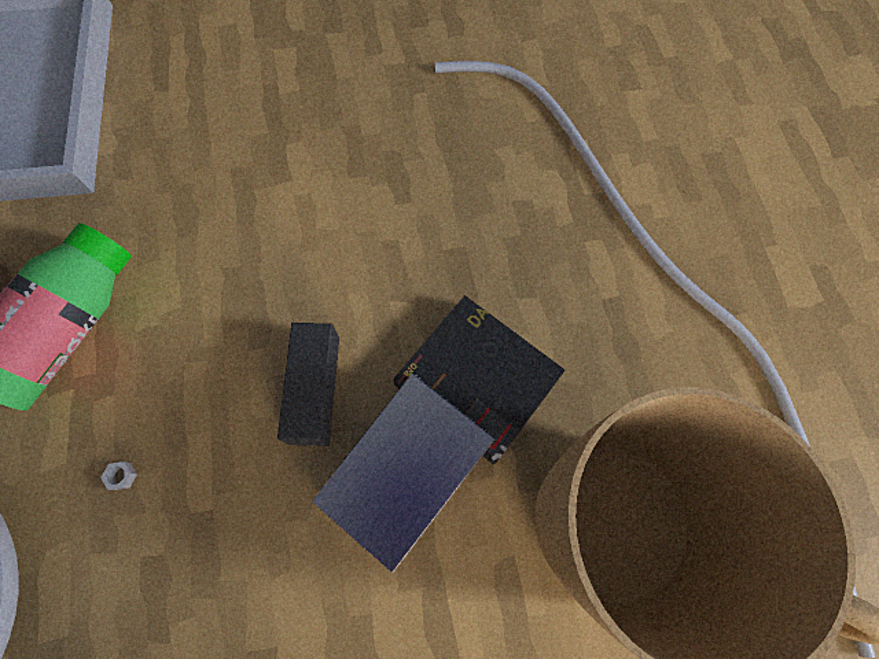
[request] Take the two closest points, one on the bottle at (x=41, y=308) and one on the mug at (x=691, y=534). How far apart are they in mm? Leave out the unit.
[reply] 248
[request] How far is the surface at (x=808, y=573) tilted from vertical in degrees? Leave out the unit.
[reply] 3
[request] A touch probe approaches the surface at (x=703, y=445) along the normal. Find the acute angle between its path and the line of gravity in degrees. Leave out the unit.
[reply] 85
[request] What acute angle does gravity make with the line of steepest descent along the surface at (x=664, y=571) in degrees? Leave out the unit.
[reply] 90
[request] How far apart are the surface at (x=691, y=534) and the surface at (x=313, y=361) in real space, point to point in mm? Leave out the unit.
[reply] 207
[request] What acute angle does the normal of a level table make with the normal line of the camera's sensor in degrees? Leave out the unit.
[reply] 19
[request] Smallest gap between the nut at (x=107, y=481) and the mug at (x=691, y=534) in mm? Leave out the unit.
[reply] 204
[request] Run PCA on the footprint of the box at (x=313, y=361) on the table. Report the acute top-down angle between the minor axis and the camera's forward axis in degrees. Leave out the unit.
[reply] 88
